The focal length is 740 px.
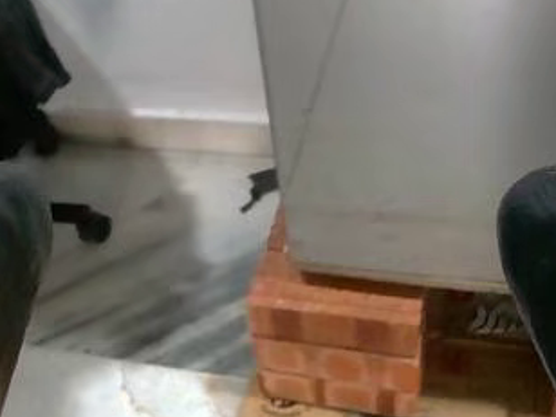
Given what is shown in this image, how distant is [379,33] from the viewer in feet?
2.099

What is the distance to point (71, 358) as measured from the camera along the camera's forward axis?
111.2 cm

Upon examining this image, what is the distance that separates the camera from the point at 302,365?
0.946 metres

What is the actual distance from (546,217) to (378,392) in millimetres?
883

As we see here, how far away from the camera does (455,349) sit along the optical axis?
1.044 meters

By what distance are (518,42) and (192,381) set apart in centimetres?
67.1

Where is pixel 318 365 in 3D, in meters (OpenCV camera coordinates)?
(0.049, 0.196, 0.937)

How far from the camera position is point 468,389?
0.998 m

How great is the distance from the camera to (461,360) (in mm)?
1032

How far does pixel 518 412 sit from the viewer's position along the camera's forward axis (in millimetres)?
969

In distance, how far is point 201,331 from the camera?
1.126 meters

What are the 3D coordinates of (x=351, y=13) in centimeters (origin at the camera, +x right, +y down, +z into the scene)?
(6.3, -16.9, 63.3)

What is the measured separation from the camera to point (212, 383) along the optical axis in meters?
1.055

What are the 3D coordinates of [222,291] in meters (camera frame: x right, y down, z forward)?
(-0.089, 0.132, 1.182)
